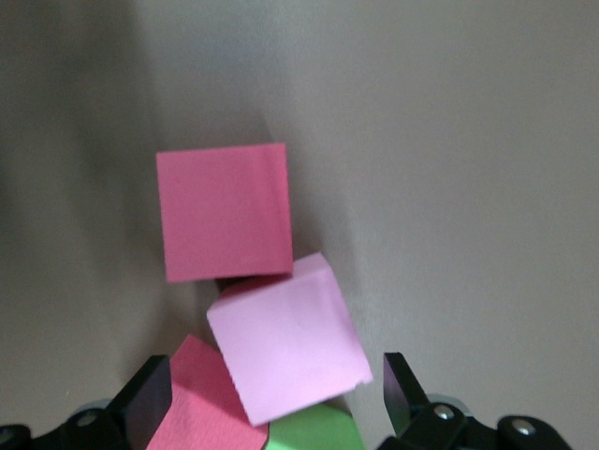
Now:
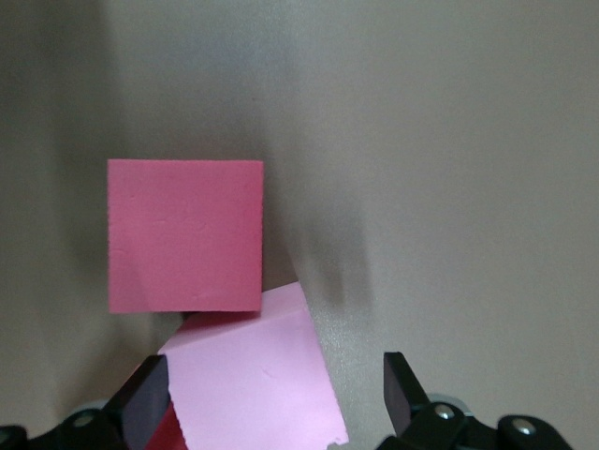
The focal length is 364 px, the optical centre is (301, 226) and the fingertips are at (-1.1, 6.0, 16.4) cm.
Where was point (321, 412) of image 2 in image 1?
[348, 356]
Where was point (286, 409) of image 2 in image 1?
[318, 354]
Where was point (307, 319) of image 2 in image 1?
[332, 277]
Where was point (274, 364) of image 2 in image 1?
[306, 317]
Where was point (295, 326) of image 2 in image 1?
[322, 283]
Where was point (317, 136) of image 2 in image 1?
[327, 121]
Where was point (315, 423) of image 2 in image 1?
[344, 365]
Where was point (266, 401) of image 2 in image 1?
[300, 348]
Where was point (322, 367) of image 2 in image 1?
[348, 316]
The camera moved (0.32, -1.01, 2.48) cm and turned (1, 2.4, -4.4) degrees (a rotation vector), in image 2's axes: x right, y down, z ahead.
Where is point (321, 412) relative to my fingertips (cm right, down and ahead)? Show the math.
Same point in image 1: (348, 356)
Lens distortion: small
Corrected for the turn = (348, 356) rotated by (-1, -2.4, 4.4) degrees = (322, 365)
Parallax in y = 365 - 412 = -47 px
Pixels from centre = 365 - 226 = 139 px
Depth = (focal length * move down - pixels from centre * move ahead) / parallax = (364 * (-1.01) - 139 * 2.48) / (-47) = (-367.64 - 344.72) / (-47) = -712.36 / (-47) = 15.2 cm
Right of the camera = (x - centre x) * depth / focal length = (321 - 301) * 15.2 / 364 = 0.8 cm
Down from the camera = (y - centre y) * depth / focal length = (412 - 226) * 15.2 / 364 = 7.8 cm
From the fingertips = (right, down, depth) - fingertips = (0.8, 7.8, 15.2) - (-1.1, 6.0, 16.4) = (1.9, 1.8, -1.2) cm
Would the fingertips close on that exact spot? maybe
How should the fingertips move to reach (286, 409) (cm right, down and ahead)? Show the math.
Same point in image 1: (318, 354)
Lens distortion: small
Corrected for the turn = (318, 354) rotated by (-1, -2.4, 4.4) degrees = (293, 361)
Parallax in y = 361 - 409 = -48 px
Pixels from centre = 361 - 226 = 135 px
Depth = (focal length * move down - pixels from centre * move ahead) / parallax = (364 * (-1.01) - 135 * 2.48) / (-48) = (-367.64 - 334.8) / (-48) = -702.44 / (-48) = 14.6 cm
Right of the camera = (x - centre x) * depth / focal length = (286 - 301) * 14.6 / 364 = -0.6 cm
Down from the camera = (y - centre y) * depth / focal length = (409 - 226) * 14.6 / 364 = 7.3 cm
From the fingertips = (right, down, depth) - fingertips = (-0.6, 7.3, 14.6) - (-1.1, 6.0, 16.4) = (0.5, 1.3, -1.8) cm
Would the fingertips close on that exact spot? maybe
